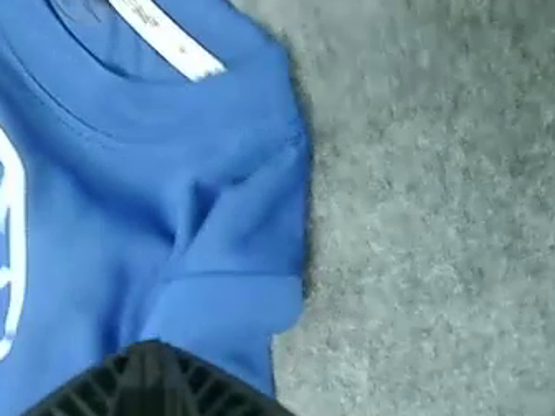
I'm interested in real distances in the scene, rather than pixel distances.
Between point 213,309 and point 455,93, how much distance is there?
102 mm

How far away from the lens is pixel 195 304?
22.5 centimetres

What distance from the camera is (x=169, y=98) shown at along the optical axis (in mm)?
245

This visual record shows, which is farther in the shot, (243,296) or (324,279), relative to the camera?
(324,279)

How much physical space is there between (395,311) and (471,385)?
0.034 metres

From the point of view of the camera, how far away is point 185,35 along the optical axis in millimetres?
244

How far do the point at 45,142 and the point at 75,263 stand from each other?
0.139ft

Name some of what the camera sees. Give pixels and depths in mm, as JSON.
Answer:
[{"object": "blue shirt", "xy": [111, 170], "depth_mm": 247}]

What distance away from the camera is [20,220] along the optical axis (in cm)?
22.8

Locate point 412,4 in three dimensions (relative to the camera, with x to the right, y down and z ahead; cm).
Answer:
(4.2, -6.4, 24.1)

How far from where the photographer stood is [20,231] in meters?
0.228

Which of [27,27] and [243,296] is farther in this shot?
[27,27]

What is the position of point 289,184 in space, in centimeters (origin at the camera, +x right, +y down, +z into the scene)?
(0.4, -0.8, 23.9)

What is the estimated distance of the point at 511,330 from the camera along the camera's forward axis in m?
0.247

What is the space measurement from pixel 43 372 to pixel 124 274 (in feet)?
0.139

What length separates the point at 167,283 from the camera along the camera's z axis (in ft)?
0.743

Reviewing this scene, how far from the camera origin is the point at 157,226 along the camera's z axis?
23.9 centimetres
